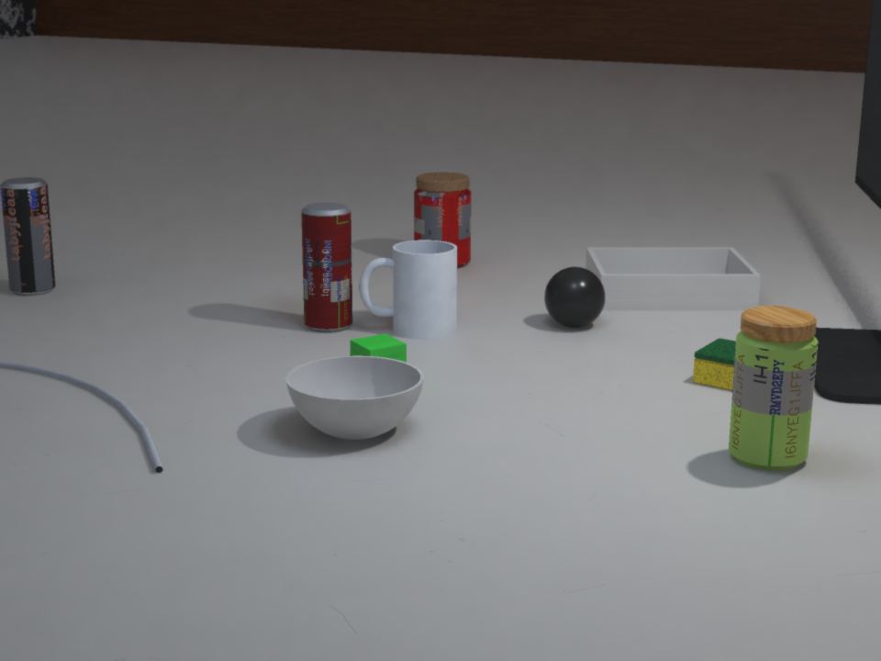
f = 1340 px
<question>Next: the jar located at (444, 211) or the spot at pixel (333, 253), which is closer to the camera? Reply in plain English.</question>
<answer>It's the spot at pixel (333, 253).</answer>
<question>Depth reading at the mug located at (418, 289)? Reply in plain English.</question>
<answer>Close to 1.41 m.</answer>
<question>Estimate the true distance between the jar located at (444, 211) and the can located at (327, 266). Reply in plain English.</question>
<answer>It comes to 0.31 m.</answer>
